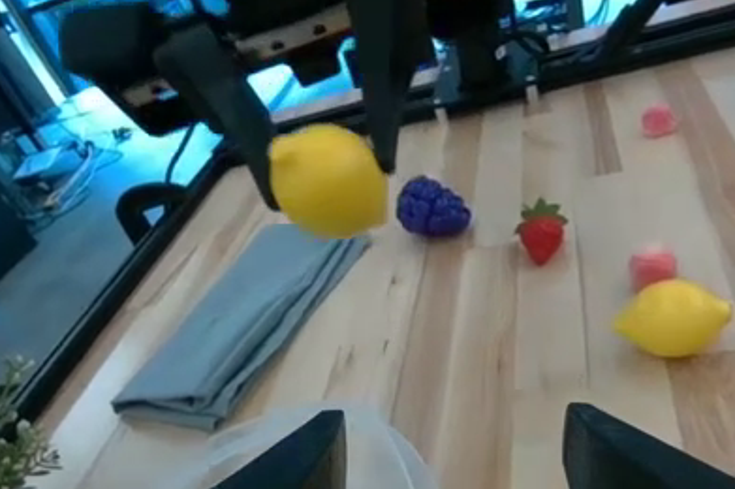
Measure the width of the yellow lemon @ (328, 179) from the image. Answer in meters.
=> approximately 0.045 m
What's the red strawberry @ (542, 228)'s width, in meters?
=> approximately 0.036 m
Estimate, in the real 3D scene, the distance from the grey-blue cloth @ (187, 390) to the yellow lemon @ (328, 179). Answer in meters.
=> approximately 0.259 m
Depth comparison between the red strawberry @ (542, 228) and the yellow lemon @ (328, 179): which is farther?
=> the red strawberry
